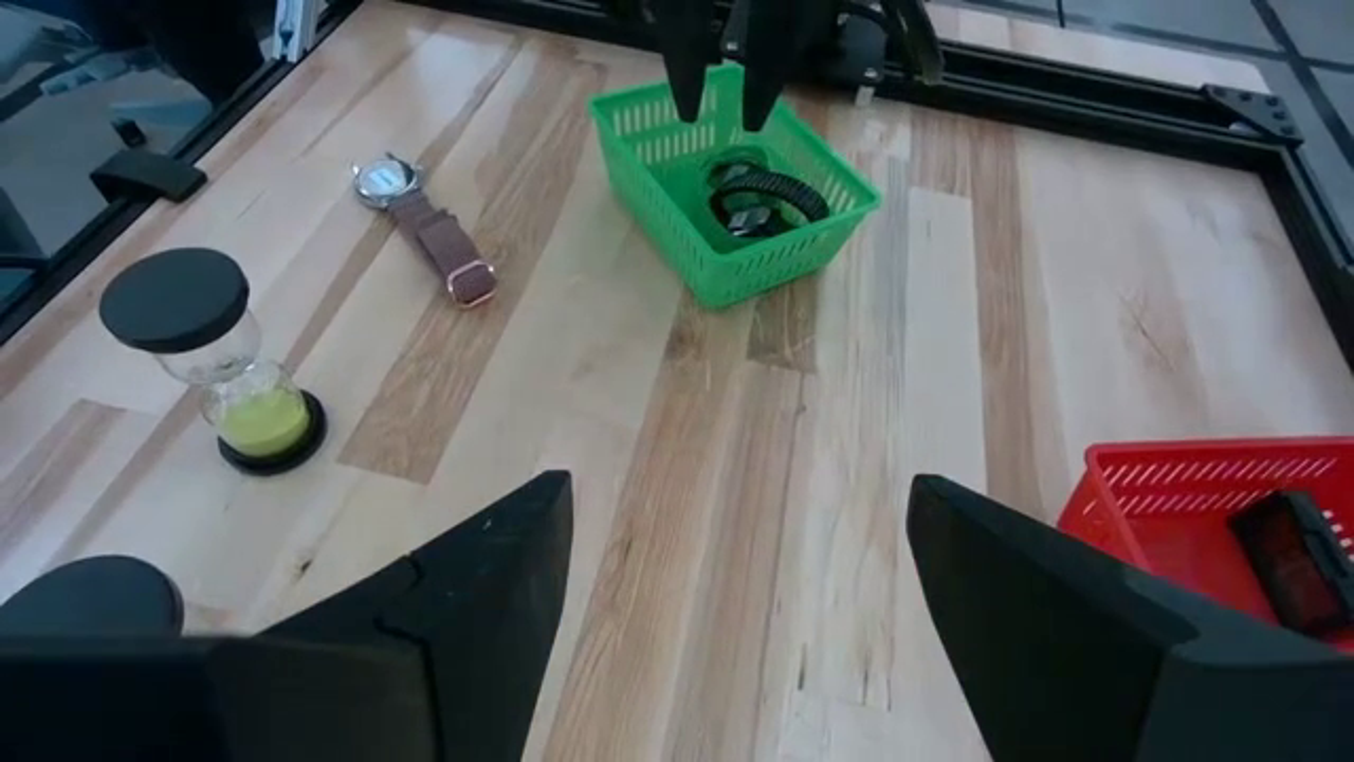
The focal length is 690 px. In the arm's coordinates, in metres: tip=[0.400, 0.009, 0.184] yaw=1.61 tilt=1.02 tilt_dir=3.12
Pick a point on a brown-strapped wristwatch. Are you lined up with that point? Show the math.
Brown-strapped wristwatch: pixel (388, 178)
Where the gripper would land if lowered vertically: (655, 739)
Error right in the picture: about -0.173 m
Error up in the picture: about 0.308 m
Picture right, in the arm's axes = (cos(yaw), sin(yaw)) = (cos(1.61), sin(1.61)) = (-0.039, 0.999)
Picture up, in the arm's axes = (-sin(yaw), cos(yaw)) = (-0.999, -0.039)
Move = error right * picture right + error up * picture up = -0.173 * (-0.039, 0.999) + 0.308 * (-0.999, -0.039) = (-0.301, -0.185) m
New position = tip + move = (0.400, 0.009) + (-0.301, -0.185) = (0.099, -0.176) m
Distance to move = sqrt((-0.301)^2 + (-0.185)^2) = 0.353 m
Lined up (within 0.02 m)? 0.353 >= 0.02, so no
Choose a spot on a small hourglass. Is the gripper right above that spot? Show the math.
Small hourglass: pixel (176, 299)
Where the gripper would land if lowered vertically: (655, 739)
Error right in the picture: about -0.182 m
Error up in the picture: about 0.121 m
Picture right, in the arm's axes = (cos(yaw), sin(yaw)) = (cos(1.61), sin(1.61)) = (-0.039, 0.999)
Picture up, in the arm's axes = (-sin(yaw), cos(yaw)) = (-0.999, -0.039)
Move = error right * picture right + error up * picture up = -0.182 * (-0.039, 0.999) + 0.121 * (-0.999, -0.039) = (-0.114, -0.187) m
New position = tip + move = (0.400, 0.009) + (-0.114, -0.187) = (0.286, -0.178) m
Distance to move = sqrt((-0.114)^2 + (-0.187)^2) = 0.219 m
Lined up (within 0.02 m)? 0.219 >= 0.02, so no
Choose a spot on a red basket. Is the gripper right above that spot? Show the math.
Red basket: pixel (1158, 494)
Where the gripper would land if lowered vertically: (655, 739)
Error right in the picture: about 0.233 m
Error up in the picture: about 0.102 m
Picture right, in the arm's axes = (cos(yaw), sin(yaw)) = (cos(1.61), sin(1.61)) = (-0.039, 0.999)
Picture up, in the arm's axes = (-sin(yaw), cos(yaw)) = (-0.999, -0.039)
Move = error right * picture right + error up * picture up = 0.233 * (-0.039, 0.999) + 0.102 * (-0.999, -0.039) = (-0.111, 0.229) m
New position = tip + move = (0.400, 0.009) + (-0.111, 0.229) = (0.289, 0.238) m
Distance to move = sqrt((-0.111)^2 + 0.229^2) = 0.254 m
Lined up (within 0.02 m)? 0.254 >= 0.02, so no
